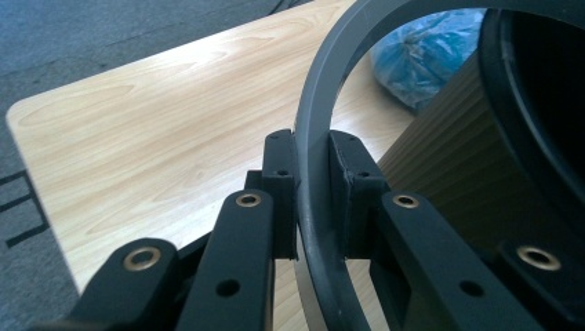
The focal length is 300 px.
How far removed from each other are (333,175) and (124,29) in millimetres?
1442

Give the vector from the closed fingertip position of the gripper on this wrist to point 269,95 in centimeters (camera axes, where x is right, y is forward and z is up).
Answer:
(-3.9, 33.9, 10.0)

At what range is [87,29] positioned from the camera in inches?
46.86

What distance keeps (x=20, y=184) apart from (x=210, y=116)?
2.928 ft

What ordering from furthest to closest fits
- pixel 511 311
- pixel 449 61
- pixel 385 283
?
pixel 449 61, pixel 385 283, pixel 511 311

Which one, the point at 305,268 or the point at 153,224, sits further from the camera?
the point at 153,224

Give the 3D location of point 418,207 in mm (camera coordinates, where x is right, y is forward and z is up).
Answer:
(31, 73, -10)

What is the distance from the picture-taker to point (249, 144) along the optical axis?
0.410m

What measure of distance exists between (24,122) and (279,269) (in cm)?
36.5

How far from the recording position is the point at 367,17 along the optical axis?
0.131 m

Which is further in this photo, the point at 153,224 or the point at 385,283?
the point at 153,224

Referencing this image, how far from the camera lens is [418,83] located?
0.400m

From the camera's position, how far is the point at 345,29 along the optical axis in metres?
0.126

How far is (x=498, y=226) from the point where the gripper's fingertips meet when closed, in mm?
147

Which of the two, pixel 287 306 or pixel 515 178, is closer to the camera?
pixel 515 178

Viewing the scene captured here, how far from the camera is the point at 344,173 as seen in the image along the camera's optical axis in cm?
8.4

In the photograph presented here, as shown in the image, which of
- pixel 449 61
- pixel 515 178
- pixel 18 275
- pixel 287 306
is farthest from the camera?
pixel 18 275

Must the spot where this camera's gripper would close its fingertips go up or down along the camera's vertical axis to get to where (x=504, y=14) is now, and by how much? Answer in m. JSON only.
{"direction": "up", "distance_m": 0.083}

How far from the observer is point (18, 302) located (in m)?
0.801

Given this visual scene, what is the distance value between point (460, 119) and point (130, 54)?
1296 millimetres

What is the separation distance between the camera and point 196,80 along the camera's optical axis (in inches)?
17.19

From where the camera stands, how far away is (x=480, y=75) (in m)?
0.168

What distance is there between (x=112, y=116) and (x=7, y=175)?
33.06 inches

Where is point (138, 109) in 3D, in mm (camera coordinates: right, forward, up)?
(-208, 403, 76)

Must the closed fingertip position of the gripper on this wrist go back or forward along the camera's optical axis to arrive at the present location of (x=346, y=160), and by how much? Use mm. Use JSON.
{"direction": "back", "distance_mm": 19}

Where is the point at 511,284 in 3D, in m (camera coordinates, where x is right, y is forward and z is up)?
(0.045, 0.061, -0.024)

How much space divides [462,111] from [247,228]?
0.649ft
